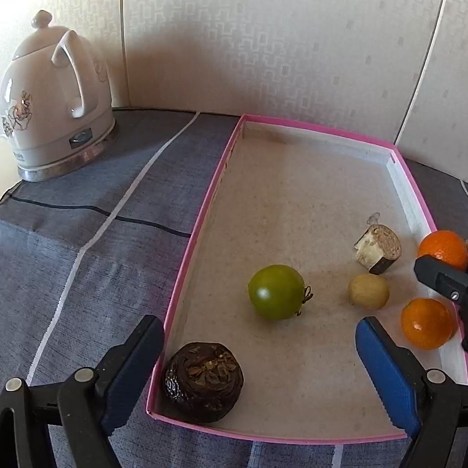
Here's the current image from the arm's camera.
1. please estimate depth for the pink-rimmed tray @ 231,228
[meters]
0.214m
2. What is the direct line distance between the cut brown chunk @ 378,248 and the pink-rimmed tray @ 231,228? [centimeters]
11.2cm
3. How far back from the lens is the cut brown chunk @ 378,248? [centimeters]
18.5cm
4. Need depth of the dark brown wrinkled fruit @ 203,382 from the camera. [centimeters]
11.4cm
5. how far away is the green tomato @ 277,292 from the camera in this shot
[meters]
0.151m
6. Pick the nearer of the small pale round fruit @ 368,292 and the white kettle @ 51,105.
the small pale round fruit
